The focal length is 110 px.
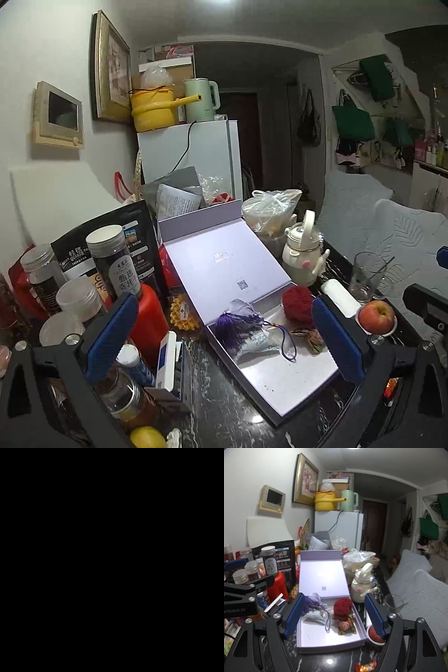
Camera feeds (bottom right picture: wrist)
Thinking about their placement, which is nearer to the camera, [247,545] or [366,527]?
[247,545]

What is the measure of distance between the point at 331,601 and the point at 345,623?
13.7 centimetres

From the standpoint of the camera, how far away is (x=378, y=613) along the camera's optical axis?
7.9 centimetres

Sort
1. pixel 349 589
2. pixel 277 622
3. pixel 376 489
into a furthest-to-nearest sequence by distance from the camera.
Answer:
pixel 376 489, pixel 349 589, pixel 277 622

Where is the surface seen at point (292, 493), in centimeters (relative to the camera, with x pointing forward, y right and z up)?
(69.6, -35.3, 55.1)

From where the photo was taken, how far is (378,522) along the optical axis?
11.381 feet

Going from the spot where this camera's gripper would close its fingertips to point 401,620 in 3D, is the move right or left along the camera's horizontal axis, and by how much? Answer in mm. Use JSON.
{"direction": "right", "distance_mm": 55}

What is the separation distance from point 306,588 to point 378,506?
3880mm

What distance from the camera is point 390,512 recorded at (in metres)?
3.074

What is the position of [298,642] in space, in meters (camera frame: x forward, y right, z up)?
(0.232, -0.113, -0.245)

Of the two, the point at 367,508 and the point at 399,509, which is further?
the point at 367,508

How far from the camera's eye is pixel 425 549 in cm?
135.2

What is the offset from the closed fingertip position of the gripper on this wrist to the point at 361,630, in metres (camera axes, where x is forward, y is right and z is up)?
(0.176, 0.091, -0.200)

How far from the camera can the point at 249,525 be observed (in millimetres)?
384

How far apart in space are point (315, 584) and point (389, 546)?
3.381m

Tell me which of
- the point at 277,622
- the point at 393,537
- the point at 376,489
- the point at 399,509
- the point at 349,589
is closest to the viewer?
the point at 277,622

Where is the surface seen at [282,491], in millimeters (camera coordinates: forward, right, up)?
(569, -378, 496)

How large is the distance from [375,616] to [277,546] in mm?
488

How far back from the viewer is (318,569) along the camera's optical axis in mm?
526

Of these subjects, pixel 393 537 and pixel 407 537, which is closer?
pixel 407 537

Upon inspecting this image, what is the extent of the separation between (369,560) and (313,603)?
37.4 centimetres

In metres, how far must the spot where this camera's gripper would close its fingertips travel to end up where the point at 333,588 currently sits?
0.347

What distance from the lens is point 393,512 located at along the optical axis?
2899mm

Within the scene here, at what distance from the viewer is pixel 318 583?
0.471 m

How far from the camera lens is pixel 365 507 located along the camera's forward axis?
3.406 m

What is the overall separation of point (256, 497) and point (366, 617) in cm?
81.1

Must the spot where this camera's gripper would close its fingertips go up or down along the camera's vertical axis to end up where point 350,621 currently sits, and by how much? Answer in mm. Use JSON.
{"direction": "down", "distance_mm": 173}
